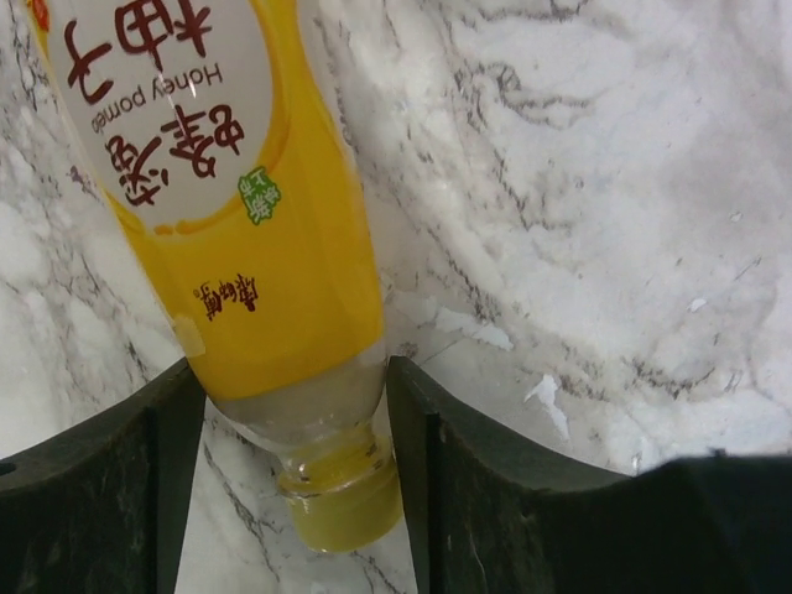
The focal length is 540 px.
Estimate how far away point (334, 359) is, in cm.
11.6
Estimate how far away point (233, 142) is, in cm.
10.1
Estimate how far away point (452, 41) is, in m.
0.146
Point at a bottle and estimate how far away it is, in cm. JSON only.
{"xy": [192, 104], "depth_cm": 9.8}
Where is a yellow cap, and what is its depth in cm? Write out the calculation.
Location: (345, 495)
Endpoints: (325, 455), (375, 539)
Size in the image = sqrt((375 - 325)^2 + (539 - 455)^2) = 98 px
Actual size ≈ 2.4 cm
Distance from the camera = focal length * actual size / size in the image = 540 * 2.4 / 98 = 13.2 cm
